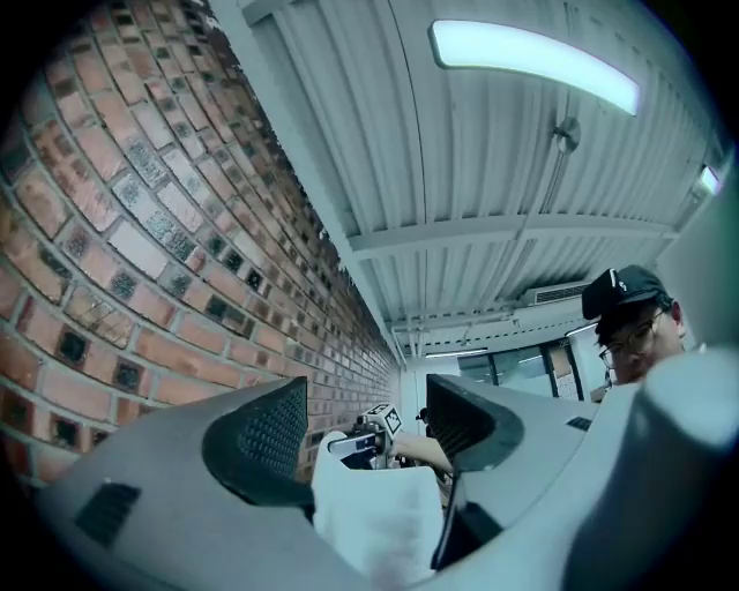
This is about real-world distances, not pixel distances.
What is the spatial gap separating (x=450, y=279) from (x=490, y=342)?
2.955 metres

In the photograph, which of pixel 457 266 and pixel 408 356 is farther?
pixel 408 356

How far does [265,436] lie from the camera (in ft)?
0.164

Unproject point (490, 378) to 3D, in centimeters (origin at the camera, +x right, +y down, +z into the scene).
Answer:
(286.0, 199.6, 342.7)

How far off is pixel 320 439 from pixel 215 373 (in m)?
0.527

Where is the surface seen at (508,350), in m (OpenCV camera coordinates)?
(3.533, 1.432, 3.638)

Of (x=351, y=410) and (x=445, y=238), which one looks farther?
(x=445, y=238)

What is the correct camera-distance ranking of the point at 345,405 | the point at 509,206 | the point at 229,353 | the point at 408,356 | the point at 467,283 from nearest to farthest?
the point at 229,353 → the point at 345,405 → the point at 509,206 → the point at 467,283 → the point at 408,356

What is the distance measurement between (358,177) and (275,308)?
1.023 metres

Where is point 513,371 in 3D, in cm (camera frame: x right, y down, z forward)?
(352.6, 189.4, 336.6)

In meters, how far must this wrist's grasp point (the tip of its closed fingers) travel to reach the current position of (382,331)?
2.087

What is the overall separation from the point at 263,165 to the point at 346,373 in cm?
101.4

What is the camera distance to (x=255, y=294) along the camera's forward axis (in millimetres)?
412

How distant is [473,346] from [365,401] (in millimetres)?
3598

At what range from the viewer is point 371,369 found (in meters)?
1.442

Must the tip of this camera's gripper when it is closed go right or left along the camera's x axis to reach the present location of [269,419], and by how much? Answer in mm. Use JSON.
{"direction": "left", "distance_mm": 47}

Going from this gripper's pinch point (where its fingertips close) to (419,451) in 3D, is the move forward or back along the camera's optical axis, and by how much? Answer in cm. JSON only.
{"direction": "forward", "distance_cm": 21.1}

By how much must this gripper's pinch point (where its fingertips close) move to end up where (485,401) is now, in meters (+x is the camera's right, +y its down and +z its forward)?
(0.035, -0.014, -0.058)

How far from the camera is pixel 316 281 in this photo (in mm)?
738

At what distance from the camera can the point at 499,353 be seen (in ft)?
12.048

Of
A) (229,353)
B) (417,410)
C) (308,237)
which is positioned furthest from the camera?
(417,410)

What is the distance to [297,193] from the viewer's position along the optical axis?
628 millimetres

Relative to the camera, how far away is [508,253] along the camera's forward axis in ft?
4.972

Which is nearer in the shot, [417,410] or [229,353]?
[229,353]

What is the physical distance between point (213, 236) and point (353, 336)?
0.950 meters

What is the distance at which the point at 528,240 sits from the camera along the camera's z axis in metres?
1.345

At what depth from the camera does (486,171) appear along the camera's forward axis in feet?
2.983
